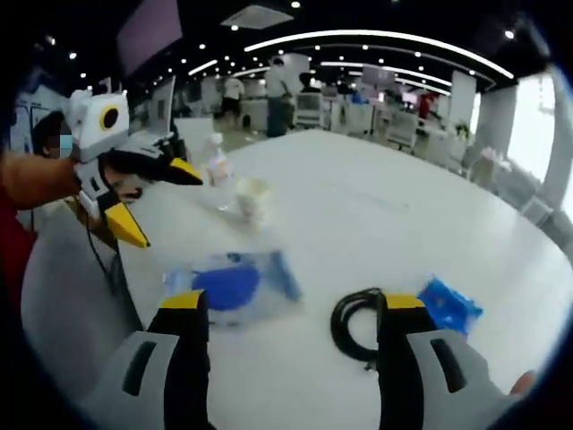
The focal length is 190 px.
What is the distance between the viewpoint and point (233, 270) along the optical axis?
0.925 ft

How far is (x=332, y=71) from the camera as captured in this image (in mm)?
2677

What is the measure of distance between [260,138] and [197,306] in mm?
4101

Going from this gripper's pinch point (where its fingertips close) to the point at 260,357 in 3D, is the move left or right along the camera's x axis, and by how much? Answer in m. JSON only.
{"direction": "left", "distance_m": 0.048}

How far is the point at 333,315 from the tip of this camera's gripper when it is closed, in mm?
143

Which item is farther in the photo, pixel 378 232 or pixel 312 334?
pixel 378 232

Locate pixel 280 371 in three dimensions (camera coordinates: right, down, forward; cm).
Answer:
(-1.1, 19.1, 16.8)

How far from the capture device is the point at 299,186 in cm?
52.6

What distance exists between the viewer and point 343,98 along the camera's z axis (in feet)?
11.466

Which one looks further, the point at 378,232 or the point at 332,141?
the point at 332,141

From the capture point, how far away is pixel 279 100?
3247 millimetres

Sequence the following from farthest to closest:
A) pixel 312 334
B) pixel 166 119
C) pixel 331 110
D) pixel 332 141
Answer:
1. pixel 331 110
2. pixel 332 141
3. pixel 166 119
4. pixel 312 334

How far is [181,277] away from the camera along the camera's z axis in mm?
265

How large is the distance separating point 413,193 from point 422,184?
0.381 ft

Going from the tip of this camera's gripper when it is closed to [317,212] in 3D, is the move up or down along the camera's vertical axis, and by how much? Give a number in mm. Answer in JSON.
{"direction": "up", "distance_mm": 53}

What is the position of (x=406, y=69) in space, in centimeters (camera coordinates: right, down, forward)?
(325.0, -398.6, 343.2)

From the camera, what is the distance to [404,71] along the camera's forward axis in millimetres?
3498

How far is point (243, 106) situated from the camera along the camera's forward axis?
14.752 ft

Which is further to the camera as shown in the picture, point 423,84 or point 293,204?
point 423,84

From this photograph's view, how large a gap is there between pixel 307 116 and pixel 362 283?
2.876m

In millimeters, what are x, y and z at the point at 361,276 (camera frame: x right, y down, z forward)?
(117, 106, 285)

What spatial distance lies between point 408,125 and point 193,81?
17.875 feet

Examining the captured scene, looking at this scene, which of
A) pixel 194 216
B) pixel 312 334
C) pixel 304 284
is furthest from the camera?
pixel 194 216

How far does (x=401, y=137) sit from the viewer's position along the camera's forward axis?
96.70 inches

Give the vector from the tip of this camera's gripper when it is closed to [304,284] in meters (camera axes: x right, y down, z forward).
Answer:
(0.012, 0.056, 0.149)

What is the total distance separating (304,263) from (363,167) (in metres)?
0.499

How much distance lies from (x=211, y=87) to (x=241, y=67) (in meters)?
1.070
